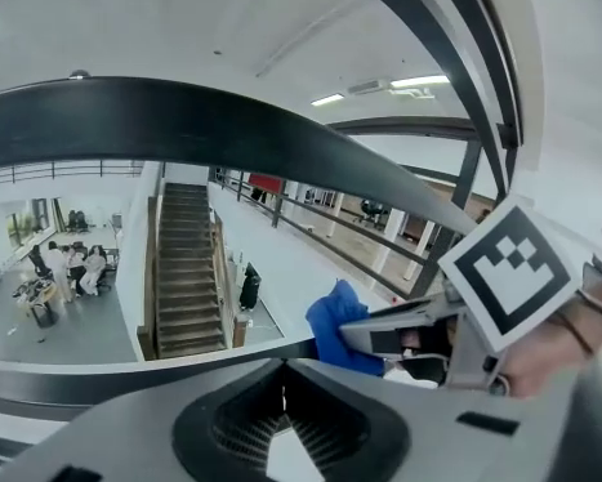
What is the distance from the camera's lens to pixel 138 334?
178.9 centimetres

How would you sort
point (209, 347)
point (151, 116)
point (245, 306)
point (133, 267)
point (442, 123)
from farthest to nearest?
point (245, 306) → point (209, 347) → point (133, 267) → point (442, 123) → point (151, 116)

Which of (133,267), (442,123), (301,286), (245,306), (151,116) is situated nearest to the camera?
(151,116)

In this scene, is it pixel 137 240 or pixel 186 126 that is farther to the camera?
pixel 137 240

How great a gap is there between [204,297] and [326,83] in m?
6.10

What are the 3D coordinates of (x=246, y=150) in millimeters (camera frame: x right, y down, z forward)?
(-47, -82, 163)

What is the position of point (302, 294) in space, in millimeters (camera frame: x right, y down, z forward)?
(12, 368, 1304)

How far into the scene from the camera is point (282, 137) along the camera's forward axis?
0.17 metres

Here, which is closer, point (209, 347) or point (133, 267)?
point (133, 267)

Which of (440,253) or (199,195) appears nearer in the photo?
(440,253)

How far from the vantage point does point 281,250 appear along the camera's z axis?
160.4cm

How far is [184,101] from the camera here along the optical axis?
0.501ft

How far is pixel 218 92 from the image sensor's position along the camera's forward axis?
0.16 meters

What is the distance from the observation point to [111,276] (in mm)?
3854

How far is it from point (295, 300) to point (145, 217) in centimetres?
320.4

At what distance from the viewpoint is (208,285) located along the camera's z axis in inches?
146.54

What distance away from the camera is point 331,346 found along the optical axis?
0.633 ft

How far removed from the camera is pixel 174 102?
15.2 centimetres

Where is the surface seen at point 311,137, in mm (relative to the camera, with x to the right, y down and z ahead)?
(11, -96, 171)

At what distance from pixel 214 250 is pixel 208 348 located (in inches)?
84.66

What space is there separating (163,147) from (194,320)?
3.92 meters

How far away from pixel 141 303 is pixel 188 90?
320.2cm

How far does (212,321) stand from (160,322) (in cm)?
98.8
